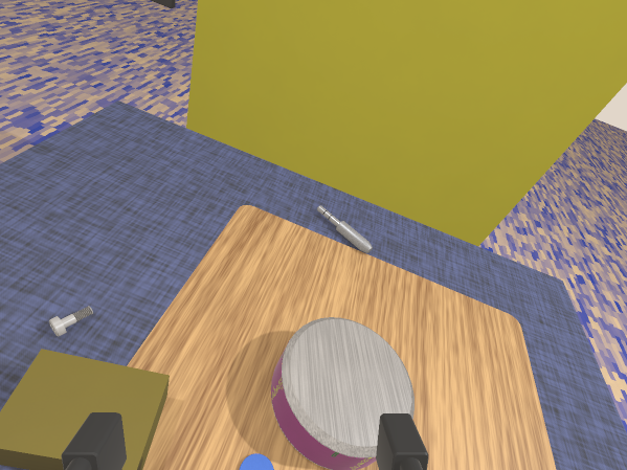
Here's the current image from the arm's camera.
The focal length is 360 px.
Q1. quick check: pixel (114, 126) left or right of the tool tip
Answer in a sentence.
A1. Relative to the end effector, pixel (114, 126) falls on the left.

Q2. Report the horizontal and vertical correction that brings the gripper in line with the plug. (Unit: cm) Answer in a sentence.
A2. To center the plug on the tool axis, the gripper moves 7.3 cm to the right and 1.1 cm up.

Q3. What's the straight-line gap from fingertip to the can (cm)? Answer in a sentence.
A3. The straight-line distance between the gripper tips and the can is 9.2 cm.

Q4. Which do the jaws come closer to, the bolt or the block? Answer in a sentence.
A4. Comparing the bolt with the block, the fingertips are nearer to the block.

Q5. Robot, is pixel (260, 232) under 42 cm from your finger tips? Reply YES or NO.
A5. YES.

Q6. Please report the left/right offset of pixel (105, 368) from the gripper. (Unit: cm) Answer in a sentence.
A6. The side-to-side move that centers the gripper on pixel (105, 368) is 8.1 cm to the left.

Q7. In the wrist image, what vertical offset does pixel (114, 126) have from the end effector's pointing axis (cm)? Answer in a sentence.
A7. Relative to where the jaws point in the wrist view, pixel (114, 126) is 11.1 cm up.

